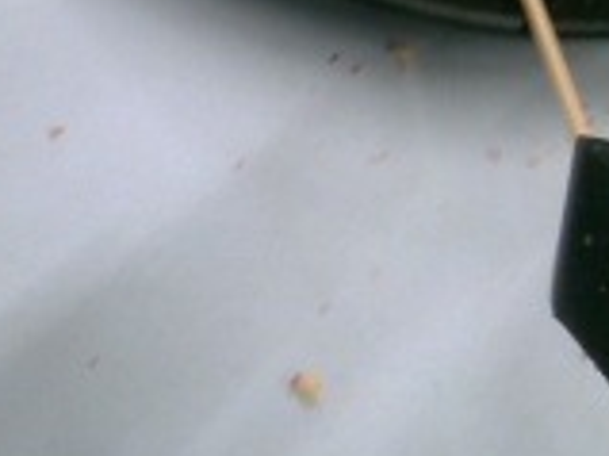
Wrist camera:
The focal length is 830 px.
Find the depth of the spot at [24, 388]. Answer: ~128 millimetres
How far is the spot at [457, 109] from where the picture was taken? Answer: ~171 millimetres
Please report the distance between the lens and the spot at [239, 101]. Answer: ~159 millimetres
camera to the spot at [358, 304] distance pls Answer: ~149 millimetres
